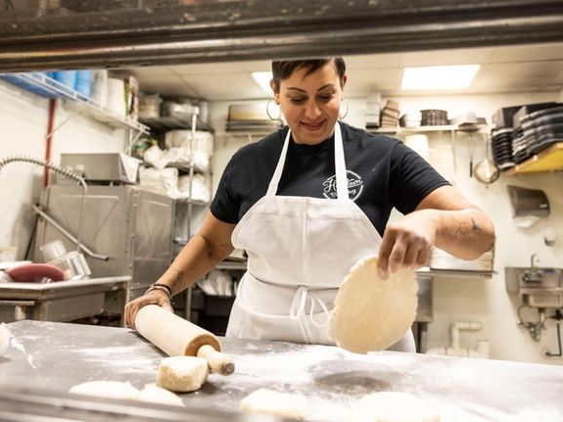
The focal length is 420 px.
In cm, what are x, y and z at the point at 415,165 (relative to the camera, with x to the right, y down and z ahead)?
(41, -14, 129)

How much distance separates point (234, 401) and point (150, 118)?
13.1ft

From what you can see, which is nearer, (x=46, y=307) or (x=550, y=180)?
(x=46, y=307)

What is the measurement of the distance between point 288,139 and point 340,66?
0.30 m

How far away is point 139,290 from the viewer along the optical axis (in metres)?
3.21

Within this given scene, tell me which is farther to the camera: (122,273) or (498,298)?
(498,298)

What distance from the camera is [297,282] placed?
1300 millimetres

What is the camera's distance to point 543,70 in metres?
3.62

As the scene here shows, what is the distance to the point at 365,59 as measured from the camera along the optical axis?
11.7 ft

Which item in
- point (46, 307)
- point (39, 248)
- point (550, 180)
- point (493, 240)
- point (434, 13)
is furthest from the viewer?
point (550, 180)

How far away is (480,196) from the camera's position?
4.16 m

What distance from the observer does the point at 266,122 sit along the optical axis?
14.5 feet

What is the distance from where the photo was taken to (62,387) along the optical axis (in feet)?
2.52

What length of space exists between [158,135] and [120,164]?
5.57 ft

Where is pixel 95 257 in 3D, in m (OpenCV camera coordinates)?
(-1.31, 0.32, 2.97)

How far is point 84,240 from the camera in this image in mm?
3067

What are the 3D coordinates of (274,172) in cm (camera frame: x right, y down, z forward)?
(-2, -13, 144)

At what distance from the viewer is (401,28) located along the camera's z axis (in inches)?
18.1

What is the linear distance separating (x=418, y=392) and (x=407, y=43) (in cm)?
64

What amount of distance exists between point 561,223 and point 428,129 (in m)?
1.53

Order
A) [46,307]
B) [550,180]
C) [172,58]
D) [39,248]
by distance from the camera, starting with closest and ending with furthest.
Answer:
[172,58], [46,307], [39,248], [550,180]

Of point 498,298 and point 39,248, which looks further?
point 498,298

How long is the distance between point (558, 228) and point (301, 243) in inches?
144
